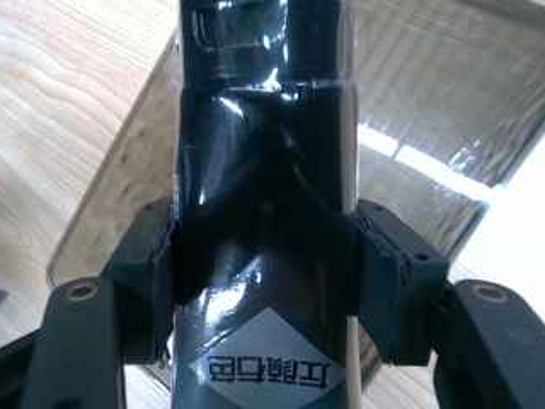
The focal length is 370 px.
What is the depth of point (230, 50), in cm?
7.5
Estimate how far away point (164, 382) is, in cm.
25.7
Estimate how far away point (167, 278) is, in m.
0.079
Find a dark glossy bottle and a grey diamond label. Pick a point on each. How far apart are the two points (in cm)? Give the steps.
Dark glossy bottle: pixel (266, 181), depth ~ 7.6 cm
Grey diamond label: pixel (266, 368), depth ~ 7.9 cm
Difference in the image plane ~ 4.0 cm
Depth difference = 7.9 - 7.6 = 0.3 cm
Distance = sqrt(difference in the image plane**2 + depth difference**2) = sqrt(4.0**2 + 0.3**2) = 4.0 cm
